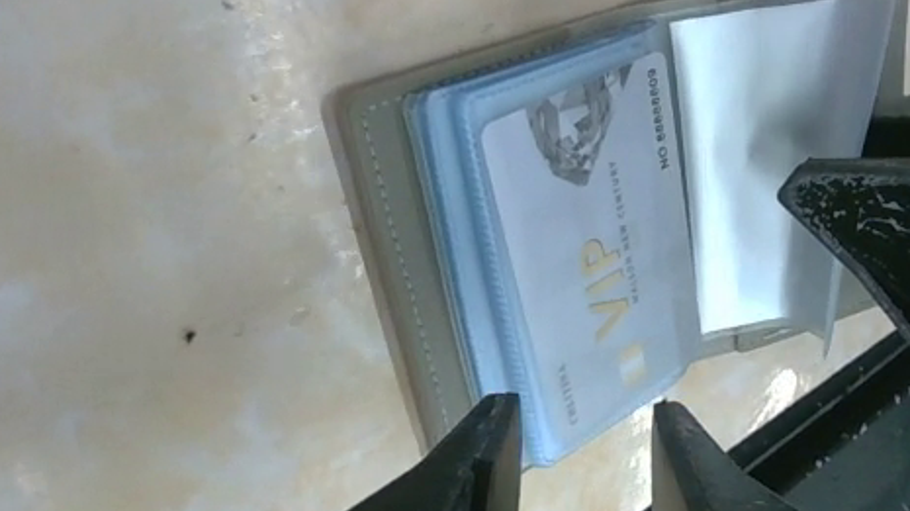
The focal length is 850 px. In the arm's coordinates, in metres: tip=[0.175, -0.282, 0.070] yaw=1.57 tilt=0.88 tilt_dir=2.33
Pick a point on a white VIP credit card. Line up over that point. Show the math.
White VIP credit card: at (580, 151)
Spot straight below the gripper: (410, 341)
Gap right in the image ≈ 0.038 m
Gap up in the image ≈ 0.040 m
Image right, in the arm's axes = (cos(yaw), sin(yaw)) = (cos(1.57), sin(1.57)) = (0.001, 1.000)
Image up, in the arm's axes = (-sin(yaw), cos(yaw)) = (-1.000, 0.001)
Move = gap right × image right + gap up × image up = 0.038 × (0.001, 1.000) + 0.040 × (-1.000, 0.001) = (-0.040, 0.038) m
Goal = tip + move = (0.175, -0.282) + (-0.040, 0.038) = (0.135, -0.244) m
Distance to move = √((-0.040)² + 0.038²) = 0.055 m
Already lined up (within 0.02 m)? 0.055 ≥ 0.02, so no
